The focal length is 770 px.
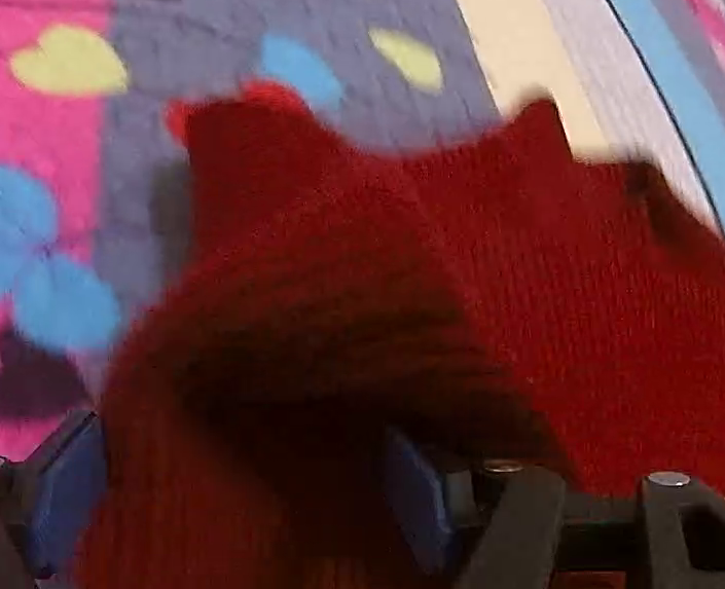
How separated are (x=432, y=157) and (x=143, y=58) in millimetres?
127

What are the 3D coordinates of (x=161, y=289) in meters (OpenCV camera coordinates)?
(-0.064, -0.001, 0.242)

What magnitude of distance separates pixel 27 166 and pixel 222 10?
0.139m

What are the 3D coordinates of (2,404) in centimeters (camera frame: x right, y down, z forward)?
(-9.9, 3.2, 19.4)

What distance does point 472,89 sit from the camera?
40.8 centimetres

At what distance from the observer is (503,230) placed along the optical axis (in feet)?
1.056

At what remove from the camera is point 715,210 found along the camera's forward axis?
512mm

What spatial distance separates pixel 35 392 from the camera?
202 mm

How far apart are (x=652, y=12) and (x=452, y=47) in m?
0.374

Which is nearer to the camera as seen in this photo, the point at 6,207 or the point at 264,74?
the point at 6,207

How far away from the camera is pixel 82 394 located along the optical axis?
210 millimetres

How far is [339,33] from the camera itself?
1.209ft

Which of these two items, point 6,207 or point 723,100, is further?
point 723,100

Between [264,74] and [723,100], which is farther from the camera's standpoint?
[723,100]

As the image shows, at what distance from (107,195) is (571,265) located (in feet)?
0.651

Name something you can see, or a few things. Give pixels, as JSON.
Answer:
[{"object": "red knit sweater", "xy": [560, 296]}]

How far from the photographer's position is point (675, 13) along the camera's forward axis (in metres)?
0.734

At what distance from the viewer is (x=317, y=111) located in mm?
330
